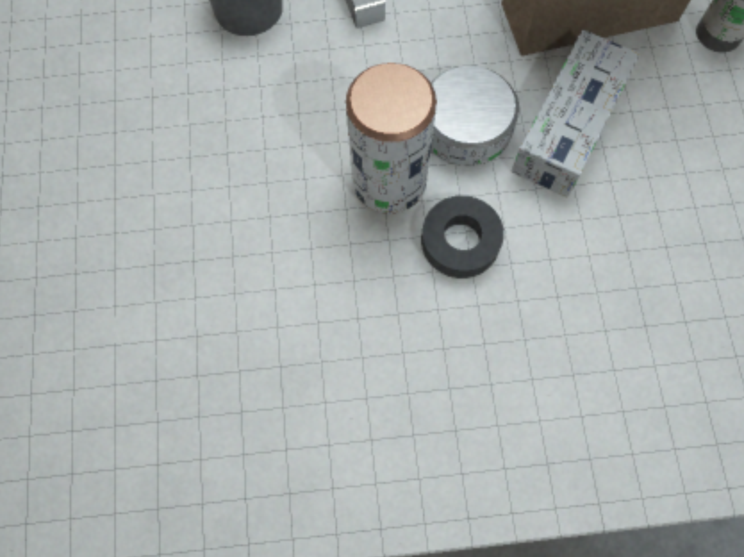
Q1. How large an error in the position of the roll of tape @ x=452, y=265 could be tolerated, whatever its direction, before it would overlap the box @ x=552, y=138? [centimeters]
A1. 5 cm

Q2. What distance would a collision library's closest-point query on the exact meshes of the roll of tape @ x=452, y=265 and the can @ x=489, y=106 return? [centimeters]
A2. 4 cm

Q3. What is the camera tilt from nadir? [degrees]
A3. 21 degrees

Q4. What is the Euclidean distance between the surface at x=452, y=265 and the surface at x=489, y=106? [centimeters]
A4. 15 cm

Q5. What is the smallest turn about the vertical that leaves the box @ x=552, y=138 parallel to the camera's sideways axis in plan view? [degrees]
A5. 62 degrees

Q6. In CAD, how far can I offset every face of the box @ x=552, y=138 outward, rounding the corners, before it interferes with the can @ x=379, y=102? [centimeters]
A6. 8 cm

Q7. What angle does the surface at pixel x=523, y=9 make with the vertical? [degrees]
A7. 0 degrees

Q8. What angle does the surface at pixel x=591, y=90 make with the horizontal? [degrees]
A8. 0 degrees

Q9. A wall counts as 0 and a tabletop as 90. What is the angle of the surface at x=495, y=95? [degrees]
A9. 90 degrees

